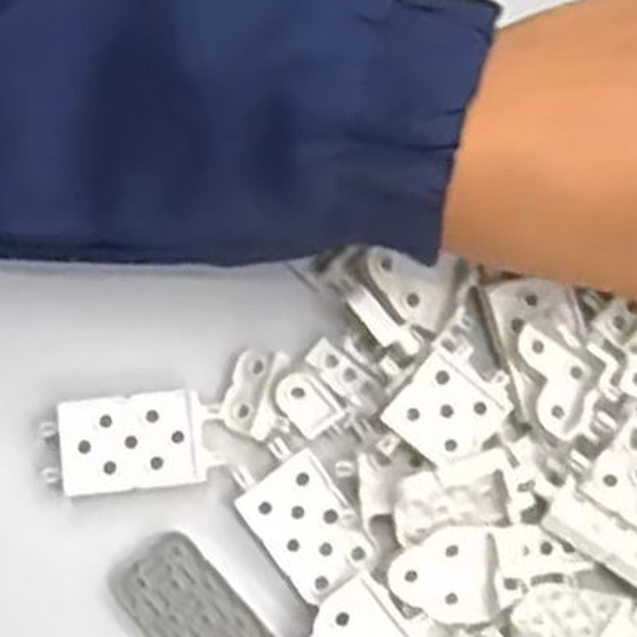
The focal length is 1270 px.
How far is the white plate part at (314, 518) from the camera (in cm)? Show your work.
Opposite edges: (269, 473), (347, 579)
Physical size ~ 3.6 cm
Apparent size = sqrt((347 - 269)**2 + (579 - 473)**2) = 132 px
Distance = focal length * physical size / apparent size = 1270 * 3.6 / 132 = 34.6 cm
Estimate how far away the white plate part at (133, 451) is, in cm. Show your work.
Opposite edges: (56, 480), (217, 462)
Physical size ~ 4.5 cm
Apparent size = sqrt((217 - 56)**2 + (480 - 462)**2) = 162 px
Distance = focal length * physical size / apparent size = 1270 * 4.5 / 162 = 35.3 cm
